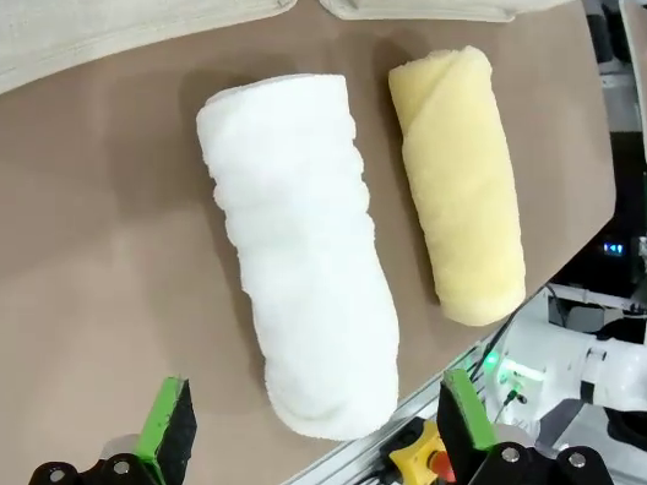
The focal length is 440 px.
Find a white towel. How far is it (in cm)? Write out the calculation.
Position in the image: (304, 279)
Edge pixels: (240, 274), (375, 244)
Size in pixels = √((375 − 240)² + (274 − 244)²) = 138 px
Actual size ≈ 7.5 cm
Depth = focal length × actual size / size in pixels = 440 × 7.5 / 138 = 23.9 cm
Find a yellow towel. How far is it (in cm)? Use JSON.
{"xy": [457, 183], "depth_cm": 30.0}
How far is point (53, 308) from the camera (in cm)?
21.3
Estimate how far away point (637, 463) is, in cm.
202.8
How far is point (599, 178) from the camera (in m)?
0.603
